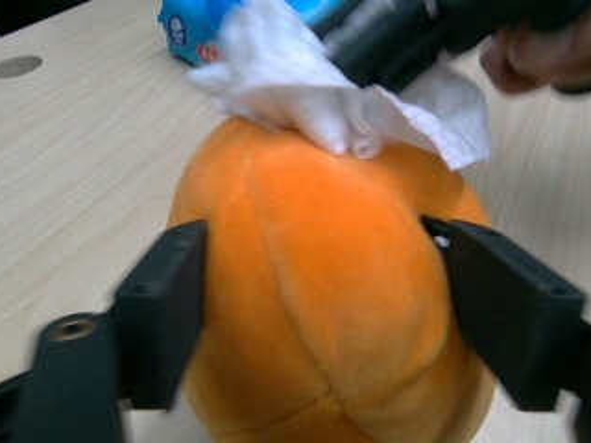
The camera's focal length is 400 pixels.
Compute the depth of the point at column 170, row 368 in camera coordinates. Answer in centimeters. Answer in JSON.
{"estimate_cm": 7}
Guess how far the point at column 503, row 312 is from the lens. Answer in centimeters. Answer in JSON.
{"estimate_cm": 7}
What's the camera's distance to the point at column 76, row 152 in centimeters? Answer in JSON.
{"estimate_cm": 29}
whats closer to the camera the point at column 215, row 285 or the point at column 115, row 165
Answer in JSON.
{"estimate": "point at column 215, row 285"}
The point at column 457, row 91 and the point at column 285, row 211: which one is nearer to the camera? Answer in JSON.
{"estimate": "point at column 285, row 211"}
